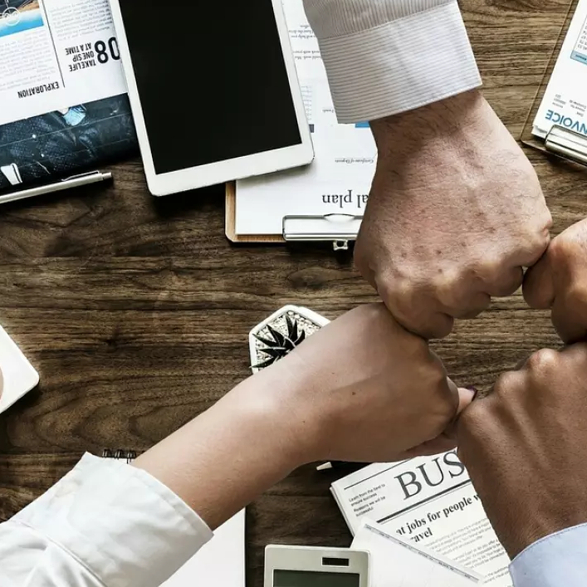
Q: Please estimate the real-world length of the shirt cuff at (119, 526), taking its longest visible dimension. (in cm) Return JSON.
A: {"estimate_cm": 11.9}
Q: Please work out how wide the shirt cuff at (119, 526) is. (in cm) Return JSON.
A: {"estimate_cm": 8.5}
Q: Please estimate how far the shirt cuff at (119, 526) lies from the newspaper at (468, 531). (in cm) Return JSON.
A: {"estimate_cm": 33.5}
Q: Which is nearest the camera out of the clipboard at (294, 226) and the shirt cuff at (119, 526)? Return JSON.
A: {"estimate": "shirt cuff"}
